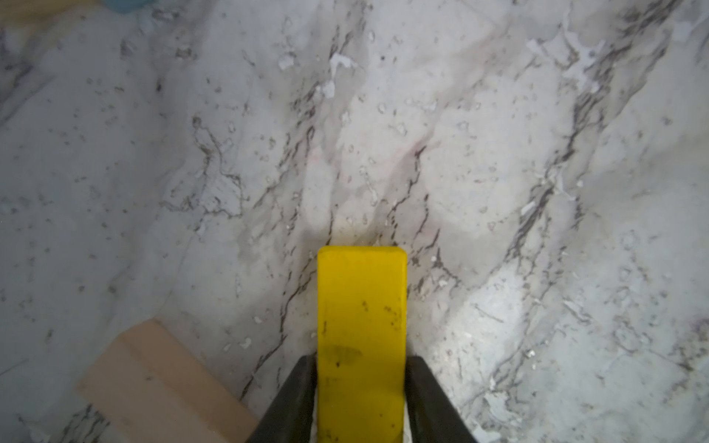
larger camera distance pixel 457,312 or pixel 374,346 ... Pixel 457,312
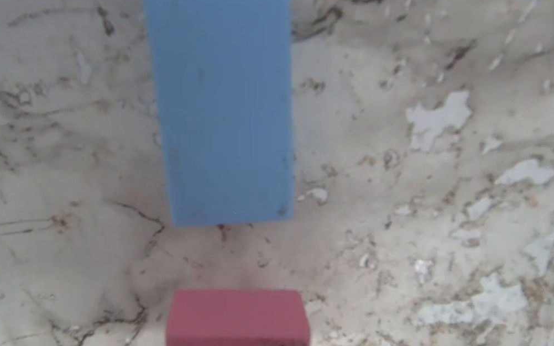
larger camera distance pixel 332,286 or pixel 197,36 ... Pixel 332,286
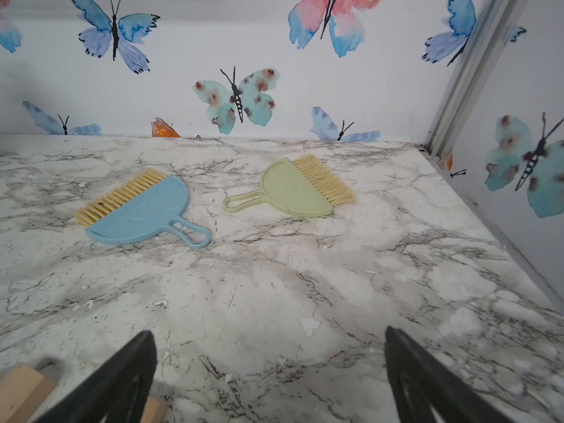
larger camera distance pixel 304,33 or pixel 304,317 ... Pixel 304,33
